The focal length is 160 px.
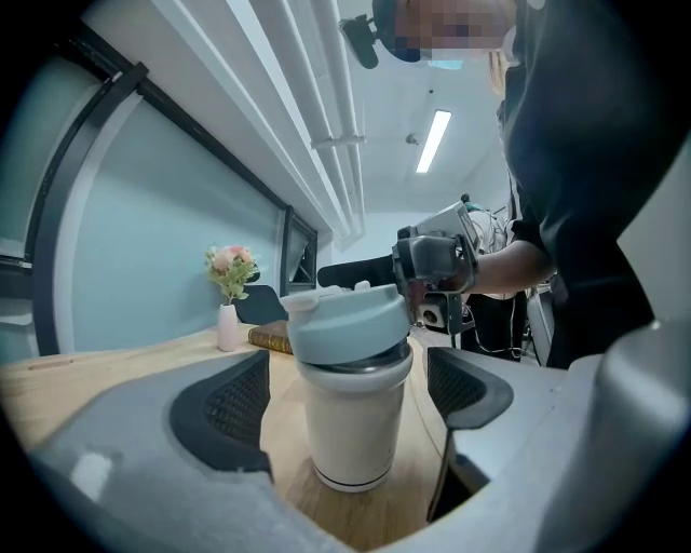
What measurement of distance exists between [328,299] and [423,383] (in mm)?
304

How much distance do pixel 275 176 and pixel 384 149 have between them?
225.0 cm

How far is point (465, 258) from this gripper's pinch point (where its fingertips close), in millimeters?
135

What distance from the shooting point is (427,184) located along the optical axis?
10.949 feet

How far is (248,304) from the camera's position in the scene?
799mm

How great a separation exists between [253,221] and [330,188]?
3.405 feet

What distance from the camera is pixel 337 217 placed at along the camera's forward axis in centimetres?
254.6

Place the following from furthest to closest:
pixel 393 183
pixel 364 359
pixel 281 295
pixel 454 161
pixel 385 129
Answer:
pixel 393 183
pixel 454 161
pixel 385 129
pixel 281 295
pixel 364 359

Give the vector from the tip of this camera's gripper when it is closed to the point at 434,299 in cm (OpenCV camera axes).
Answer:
(8.9, -2.5, 6.1)

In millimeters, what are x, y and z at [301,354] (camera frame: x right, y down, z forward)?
(-28, 49, 91)

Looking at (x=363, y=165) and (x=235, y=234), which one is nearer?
(x=235, y=234)

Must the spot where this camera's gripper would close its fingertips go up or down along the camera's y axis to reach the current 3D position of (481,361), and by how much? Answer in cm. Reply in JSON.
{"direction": "up", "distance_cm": 1.7}

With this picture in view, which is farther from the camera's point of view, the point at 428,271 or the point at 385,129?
the point at 385,129

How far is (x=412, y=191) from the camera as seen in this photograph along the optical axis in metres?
3.384

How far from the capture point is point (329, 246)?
254.7cm

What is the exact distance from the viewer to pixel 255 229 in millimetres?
1266

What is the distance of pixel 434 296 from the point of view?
0.574 ft

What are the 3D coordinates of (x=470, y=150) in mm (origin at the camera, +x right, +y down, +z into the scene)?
(2247, -2297, 2168)

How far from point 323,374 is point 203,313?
110.2 cm

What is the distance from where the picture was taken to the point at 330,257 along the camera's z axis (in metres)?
2.533

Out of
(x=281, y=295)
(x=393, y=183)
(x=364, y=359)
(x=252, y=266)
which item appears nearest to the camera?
(x=364, y=359)

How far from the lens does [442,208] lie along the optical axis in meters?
3.255

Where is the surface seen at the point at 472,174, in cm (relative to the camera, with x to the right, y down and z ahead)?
(273.9, -222.1, 277.3)

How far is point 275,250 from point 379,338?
67.76 inches

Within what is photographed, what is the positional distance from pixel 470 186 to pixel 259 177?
4.436m

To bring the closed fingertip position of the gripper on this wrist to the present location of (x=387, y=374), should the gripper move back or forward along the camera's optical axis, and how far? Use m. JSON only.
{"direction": "back", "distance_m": 0.027}
